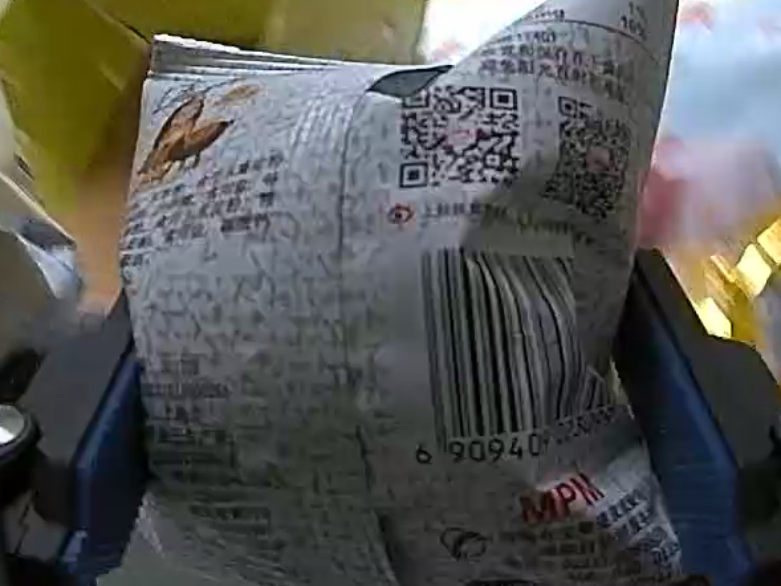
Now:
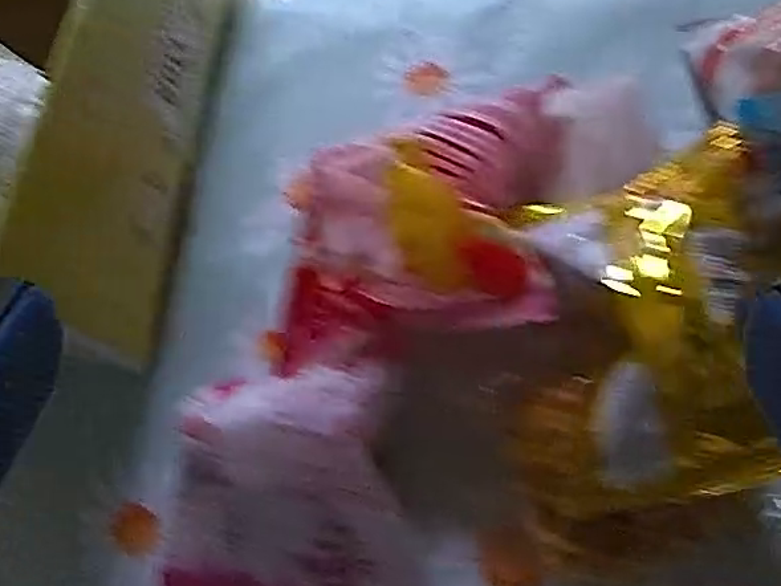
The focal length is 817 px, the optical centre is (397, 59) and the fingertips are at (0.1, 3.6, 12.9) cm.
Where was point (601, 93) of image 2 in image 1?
[721, 152]
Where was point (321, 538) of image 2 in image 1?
[446, 554]
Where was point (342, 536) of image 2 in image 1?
[461, 553]
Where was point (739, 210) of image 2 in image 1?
out of view
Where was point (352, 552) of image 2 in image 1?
[469, 567]
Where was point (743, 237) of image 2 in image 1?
out of view
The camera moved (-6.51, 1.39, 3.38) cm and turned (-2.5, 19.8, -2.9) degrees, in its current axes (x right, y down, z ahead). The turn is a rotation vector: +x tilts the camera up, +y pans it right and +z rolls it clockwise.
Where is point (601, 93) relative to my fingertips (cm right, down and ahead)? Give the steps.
In image 1: (721, 152)
Lens distortion: too large to triangulate
Depth by eye ≈ 32.4 cm
Right of the camera ≈ 8.3 cm
Down from the camera ≈ 1.4 cm
Offset = (right, down, depth) − fingertips = (8.3, 1.4, 32.4) − (0.1, 3.6, 12.9) = (8.2, -2.2, 19.5) cm
Would the fingertips close on that exact spot? no
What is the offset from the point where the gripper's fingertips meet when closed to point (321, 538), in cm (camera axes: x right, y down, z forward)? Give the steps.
In image 1: (446, 554)
Lens distortion: too large to triangulate
Depth by eye ≈ 24.7 cm
Right of the camera ≈ -2.6 cm
Down from the camera ≈ 16.7 cm
Offset = (right, down, depth) − fingertips = (-2.6, 16.7, 24.7) − (0.1, 3.6, 12.9) = (-2.7, 13.1, 11.8) cm
Would the fingertips close on that exact spot? no
